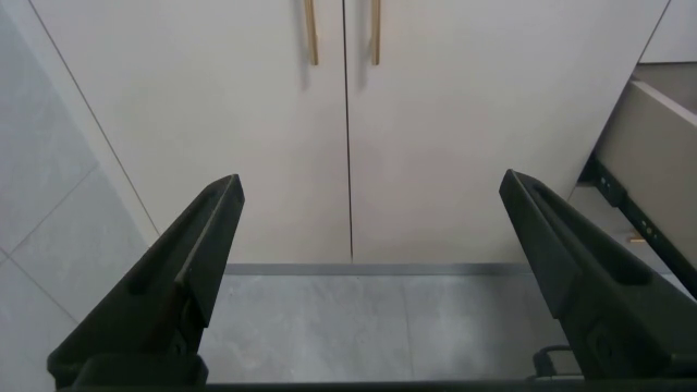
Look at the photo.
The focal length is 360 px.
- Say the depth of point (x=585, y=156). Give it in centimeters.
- 59 centimeters
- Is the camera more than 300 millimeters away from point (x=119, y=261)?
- Yes
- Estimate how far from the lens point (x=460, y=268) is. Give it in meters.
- 0.91 meters
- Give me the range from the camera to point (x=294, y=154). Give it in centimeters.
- 60 centimeters
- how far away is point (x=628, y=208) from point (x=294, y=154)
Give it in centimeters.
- 53 centimeters
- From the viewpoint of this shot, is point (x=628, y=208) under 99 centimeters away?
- Yes
